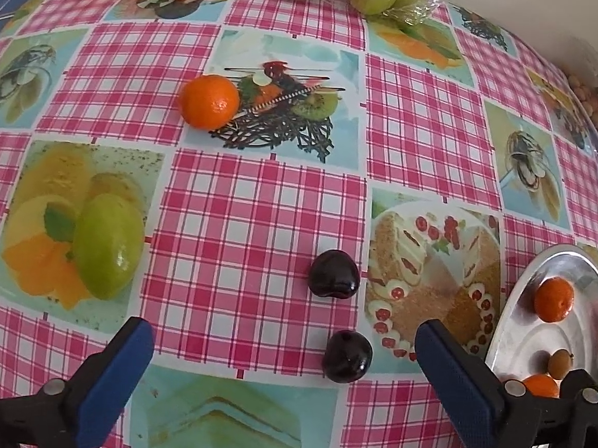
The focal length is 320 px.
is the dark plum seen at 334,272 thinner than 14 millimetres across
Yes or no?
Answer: no
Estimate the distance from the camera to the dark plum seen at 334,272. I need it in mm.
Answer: Close to 158 millimetres.
